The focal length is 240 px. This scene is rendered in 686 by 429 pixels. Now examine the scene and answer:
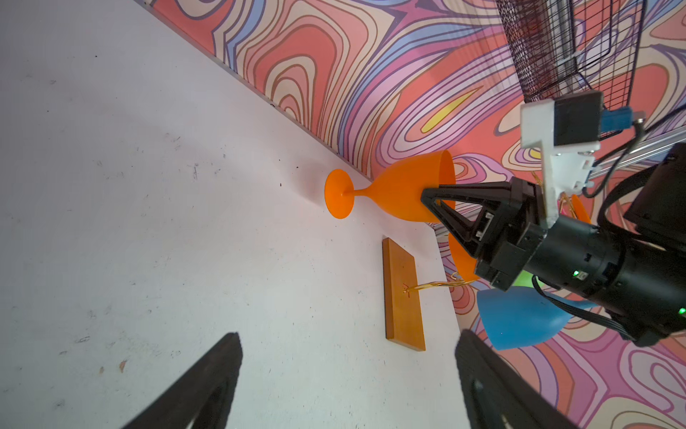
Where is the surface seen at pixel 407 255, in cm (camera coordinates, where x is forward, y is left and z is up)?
(62.0, -16.1, -10.9)

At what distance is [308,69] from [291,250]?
32.7 centimetres

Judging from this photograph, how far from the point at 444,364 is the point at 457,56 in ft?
2.15

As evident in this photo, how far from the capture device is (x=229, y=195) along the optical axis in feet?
1.09

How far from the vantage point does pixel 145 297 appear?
22.7 centimetres

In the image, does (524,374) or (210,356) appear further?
(524,374)

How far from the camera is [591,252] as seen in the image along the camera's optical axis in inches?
7.39

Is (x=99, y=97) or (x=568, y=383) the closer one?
(x=99, y=97)

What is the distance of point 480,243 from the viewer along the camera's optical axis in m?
0.23

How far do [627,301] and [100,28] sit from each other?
23.05 inches

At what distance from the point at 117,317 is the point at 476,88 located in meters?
0.67

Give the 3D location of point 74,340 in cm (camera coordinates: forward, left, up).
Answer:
(18.7, 21.1, -9.4)

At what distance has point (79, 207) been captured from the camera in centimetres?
21.6

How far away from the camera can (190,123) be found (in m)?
0.33

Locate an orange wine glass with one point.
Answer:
[393,193]

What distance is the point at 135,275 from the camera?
8.99 inches

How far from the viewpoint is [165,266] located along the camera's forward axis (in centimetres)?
24.8

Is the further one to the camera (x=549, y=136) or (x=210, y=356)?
(x=549, y=136)
